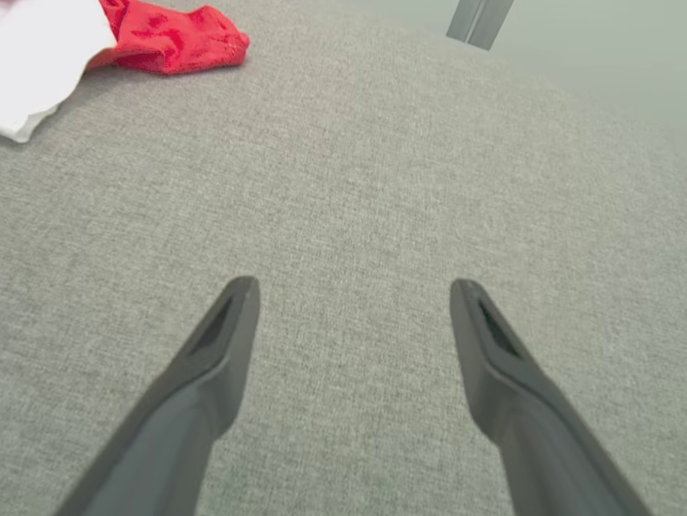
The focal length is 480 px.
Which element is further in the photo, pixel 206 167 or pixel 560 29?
pixel 560 29

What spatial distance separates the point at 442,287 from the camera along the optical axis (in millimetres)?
203

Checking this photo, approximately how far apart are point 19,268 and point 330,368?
11.5 cm

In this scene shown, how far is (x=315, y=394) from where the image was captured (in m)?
0.163

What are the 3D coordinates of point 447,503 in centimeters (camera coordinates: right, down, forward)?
(3.4, 8.1, 15.3)

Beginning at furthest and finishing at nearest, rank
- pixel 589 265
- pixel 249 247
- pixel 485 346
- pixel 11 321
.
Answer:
1. pixel 589 265
2. pixel 249 247
3. pixel 11 321
4. pixel 485 346

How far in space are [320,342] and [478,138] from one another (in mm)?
179

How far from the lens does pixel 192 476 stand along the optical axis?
0.070m

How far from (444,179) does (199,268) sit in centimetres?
13.7

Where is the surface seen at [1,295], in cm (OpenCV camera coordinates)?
(-11.6, 1.3, 15.7)

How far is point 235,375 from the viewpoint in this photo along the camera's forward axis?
0.274ft

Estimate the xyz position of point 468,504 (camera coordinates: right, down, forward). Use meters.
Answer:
(0.041, 0.082, 0.154)

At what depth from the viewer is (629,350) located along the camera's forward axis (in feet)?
0.676

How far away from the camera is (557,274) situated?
0.736 feet

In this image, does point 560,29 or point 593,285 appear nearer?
point 593,285

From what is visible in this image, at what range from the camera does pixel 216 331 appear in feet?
0.285

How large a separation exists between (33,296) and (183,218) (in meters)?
0.061

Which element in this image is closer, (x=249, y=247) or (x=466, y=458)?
(x=466, y=458)

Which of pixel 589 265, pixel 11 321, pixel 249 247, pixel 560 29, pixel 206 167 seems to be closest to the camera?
pixel 11 321

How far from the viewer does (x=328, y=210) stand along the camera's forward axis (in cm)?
21.5

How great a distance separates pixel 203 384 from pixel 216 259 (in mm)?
115

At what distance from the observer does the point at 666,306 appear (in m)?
0.229

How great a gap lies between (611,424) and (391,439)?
0.299 feet
